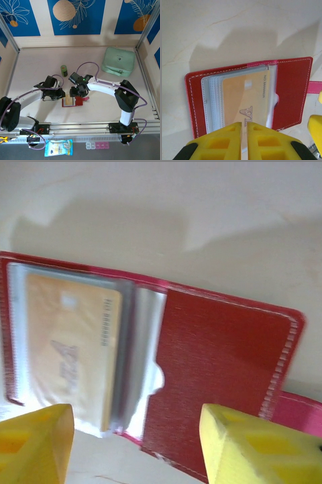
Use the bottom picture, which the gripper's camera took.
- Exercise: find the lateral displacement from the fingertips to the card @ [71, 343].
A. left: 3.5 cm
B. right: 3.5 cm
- A. left: 3.5 cm
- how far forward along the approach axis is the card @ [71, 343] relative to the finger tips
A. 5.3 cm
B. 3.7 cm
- A. 5.3 cm
